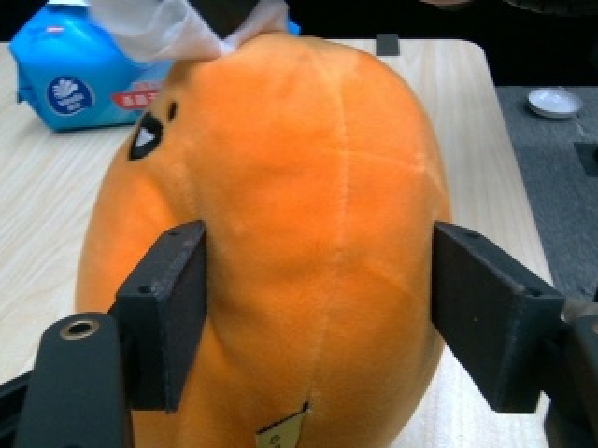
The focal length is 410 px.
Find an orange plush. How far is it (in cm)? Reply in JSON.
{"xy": [279, 232], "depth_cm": 7.8}
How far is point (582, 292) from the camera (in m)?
0.918
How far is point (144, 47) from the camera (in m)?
0.093
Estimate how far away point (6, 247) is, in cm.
23.4
